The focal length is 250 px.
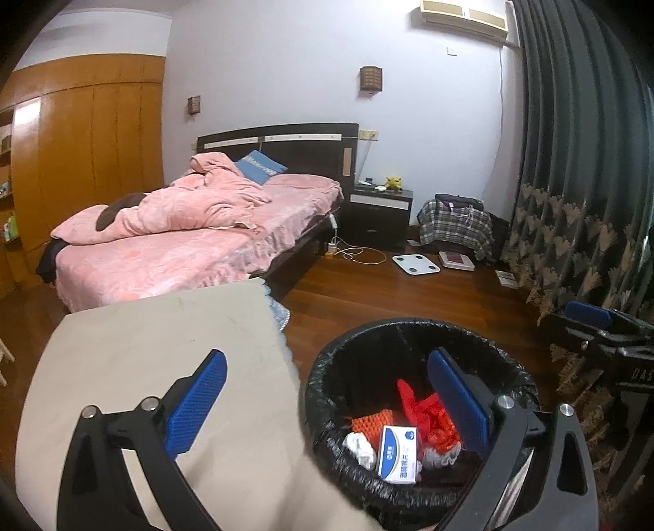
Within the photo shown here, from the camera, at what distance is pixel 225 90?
2060 mm

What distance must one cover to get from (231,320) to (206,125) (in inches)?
116.93

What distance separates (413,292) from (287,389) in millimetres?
1301

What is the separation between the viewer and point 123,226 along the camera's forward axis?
0.934m

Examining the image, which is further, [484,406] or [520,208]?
[520,208]

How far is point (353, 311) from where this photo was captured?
4.289 feet

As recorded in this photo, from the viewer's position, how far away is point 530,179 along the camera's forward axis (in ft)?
4.211

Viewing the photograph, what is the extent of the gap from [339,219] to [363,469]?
191.4 cm

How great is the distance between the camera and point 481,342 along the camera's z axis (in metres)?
0.372

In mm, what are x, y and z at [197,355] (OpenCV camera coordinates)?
(-212, 126, 357)

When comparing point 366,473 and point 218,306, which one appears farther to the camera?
point 218,306

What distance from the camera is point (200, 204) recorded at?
100.5 centimetres

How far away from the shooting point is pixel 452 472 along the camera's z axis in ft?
0.823

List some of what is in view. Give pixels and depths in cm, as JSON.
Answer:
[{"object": "beige-covered table", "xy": [164, 335], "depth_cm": 38.4}, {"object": "round trash bin", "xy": [409, 323], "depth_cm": 42.4}, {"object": "dark nightstand", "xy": [380, 213], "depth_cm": 185.7}, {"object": "white-and-blue box", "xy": [399, 454], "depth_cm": 28.7}, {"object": "red plastic bag", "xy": [433, 417], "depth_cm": 35.5}, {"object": "white scale", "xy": [415, 264], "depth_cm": 178.8}]

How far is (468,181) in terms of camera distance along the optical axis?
1818 millimetres

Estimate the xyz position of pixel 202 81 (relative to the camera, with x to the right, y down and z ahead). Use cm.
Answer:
(-152.9, -240.6, 206.0)

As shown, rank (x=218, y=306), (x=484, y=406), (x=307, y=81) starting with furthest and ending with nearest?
(x=307, y=81)
(x=218, y=306)
(x=484, y=406)

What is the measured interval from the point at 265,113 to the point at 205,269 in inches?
83.07
